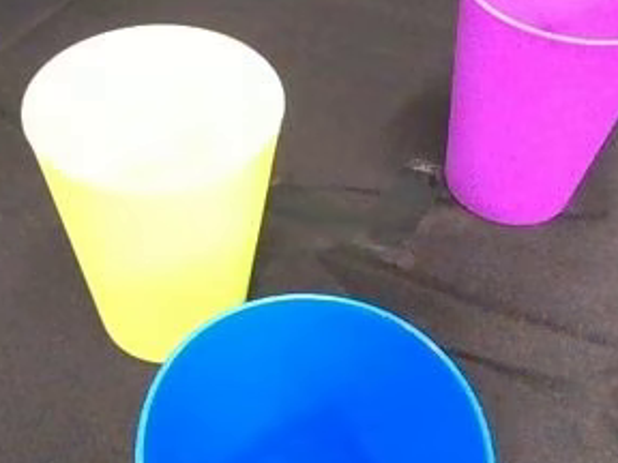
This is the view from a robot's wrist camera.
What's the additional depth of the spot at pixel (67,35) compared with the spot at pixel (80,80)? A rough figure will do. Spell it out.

Six inches.

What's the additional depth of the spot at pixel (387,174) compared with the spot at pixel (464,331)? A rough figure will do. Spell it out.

Two inches.

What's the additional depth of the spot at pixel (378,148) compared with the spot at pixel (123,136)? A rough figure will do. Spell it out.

Four inches.

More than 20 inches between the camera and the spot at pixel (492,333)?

Nope.

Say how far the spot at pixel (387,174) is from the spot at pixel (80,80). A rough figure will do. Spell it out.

Five inches.

